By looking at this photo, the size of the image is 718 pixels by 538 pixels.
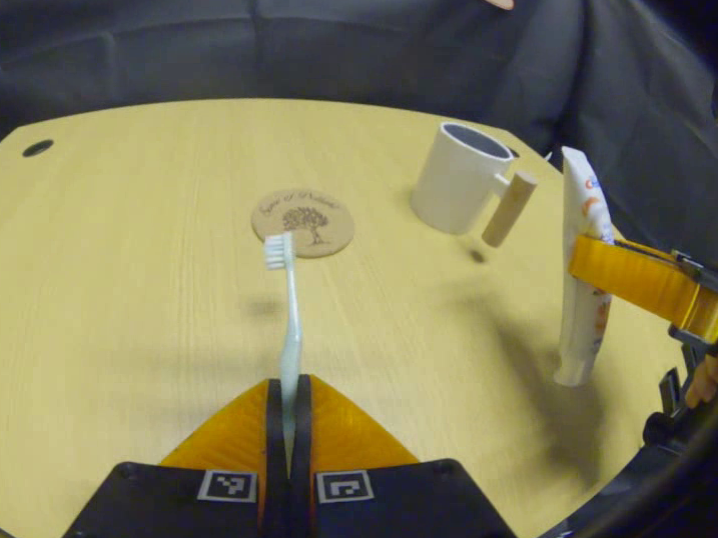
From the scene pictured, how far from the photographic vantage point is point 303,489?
0.07m

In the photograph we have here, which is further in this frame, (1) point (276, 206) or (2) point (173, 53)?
(2) point (173, 53)

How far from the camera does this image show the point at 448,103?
28.13 inches

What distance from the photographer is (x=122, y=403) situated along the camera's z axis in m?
0.14

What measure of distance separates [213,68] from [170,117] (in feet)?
0.68

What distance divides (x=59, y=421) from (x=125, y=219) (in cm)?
21.8

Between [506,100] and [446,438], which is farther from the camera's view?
[506,100]

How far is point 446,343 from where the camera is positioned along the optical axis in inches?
9.67

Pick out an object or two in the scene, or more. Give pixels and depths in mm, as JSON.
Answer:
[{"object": "light wood-grain table", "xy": [69, 287], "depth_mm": 178}, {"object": "white cup", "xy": [458, 178], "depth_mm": 288}, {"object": "pale blue toothbrush", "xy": [292, 354], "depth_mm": 146}, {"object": "tree-printed cork coaster", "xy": [303, 222], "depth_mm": 296}]

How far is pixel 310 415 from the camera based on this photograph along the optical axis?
11.0 centimetres

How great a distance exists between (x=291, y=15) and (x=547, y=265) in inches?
26.79

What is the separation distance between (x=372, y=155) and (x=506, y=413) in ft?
1.30

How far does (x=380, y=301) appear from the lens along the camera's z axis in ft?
0.84

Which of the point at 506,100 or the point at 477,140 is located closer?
the point at 477,140

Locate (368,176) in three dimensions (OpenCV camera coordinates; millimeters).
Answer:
(15, -131, 388)

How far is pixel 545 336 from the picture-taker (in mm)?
278

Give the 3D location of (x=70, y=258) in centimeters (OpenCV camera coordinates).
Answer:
(-24.7, -0.8, 19.5)

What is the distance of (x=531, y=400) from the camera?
0.740 feet
